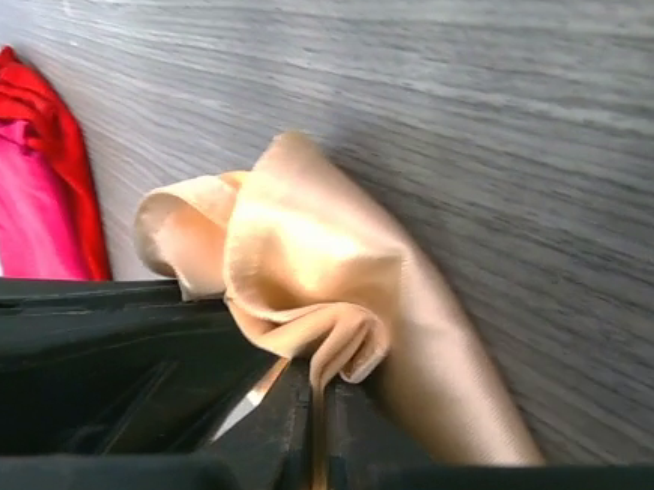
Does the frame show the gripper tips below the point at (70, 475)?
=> No.
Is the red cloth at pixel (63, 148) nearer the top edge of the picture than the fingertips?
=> Yes.
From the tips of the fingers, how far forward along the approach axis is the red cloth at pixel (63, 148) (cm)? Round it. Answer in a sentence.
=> Along the gripper's pointing direction, the red cloth at pixel (63, 148) lies ahead of the fingertips by 19 centimetres.
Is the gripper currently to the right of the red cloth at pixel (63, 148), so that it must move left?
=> yes
